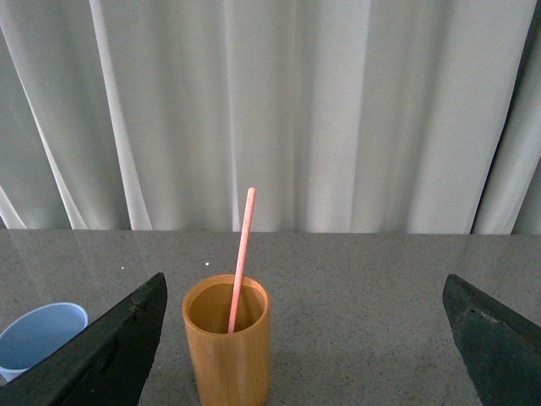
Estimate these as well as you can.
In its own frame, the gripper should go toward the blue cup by 24 centimeters left and 21 centimeters down.
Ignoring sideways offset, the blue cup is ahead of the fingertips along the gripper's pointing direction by 15 centimeters.
